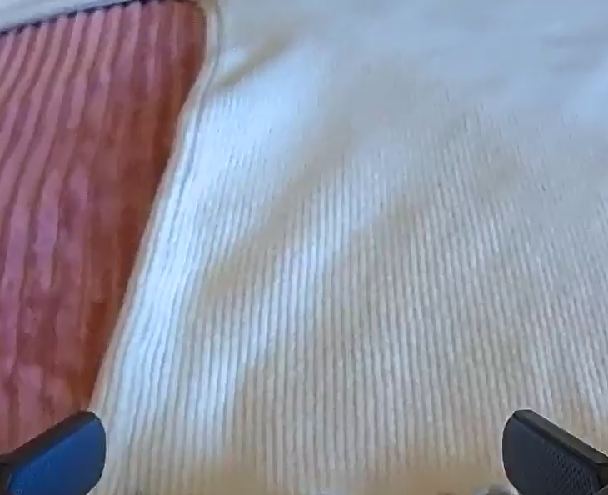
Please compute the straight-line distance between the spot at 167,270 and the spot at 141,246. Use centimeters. 1.7 centimetres.
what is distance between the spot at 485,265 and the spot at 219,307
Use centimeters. 10.8 centimetres.
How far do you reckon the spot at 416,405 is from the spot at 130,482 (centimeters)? 9.9 centimetres.
